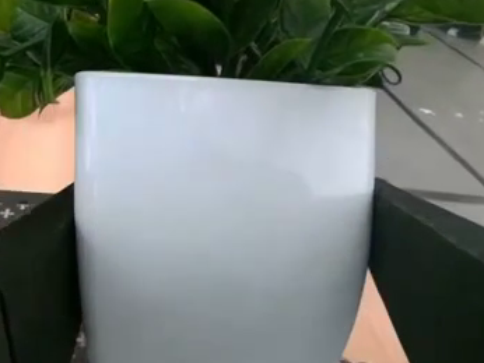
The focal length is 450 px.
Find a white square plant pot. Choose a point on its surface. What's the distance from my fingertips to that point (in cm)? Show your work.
Where the fingertips would meet: pixel (233, 204), depth ≈ 11.0 cm
White square plant pot: pixel (225, 211), depth ≈ 7.8 cm
Forward = object depth - fingertip depth = 7.8 - 11.0 = -3.2 cm
Right of the fingertips ≈ -0.4 cm
Down from the fingertips ≈ -0.4 cm
Total distance = sqrt(forward^2 + right^2 + down^2) = sqrt((-3.2)^2 + (-0.4)^2 + (-0.4)^2) = 3.2 cm
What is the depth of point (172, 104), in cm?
7.7
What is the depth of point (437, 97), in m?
3.618
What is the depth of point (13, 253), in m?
0.069
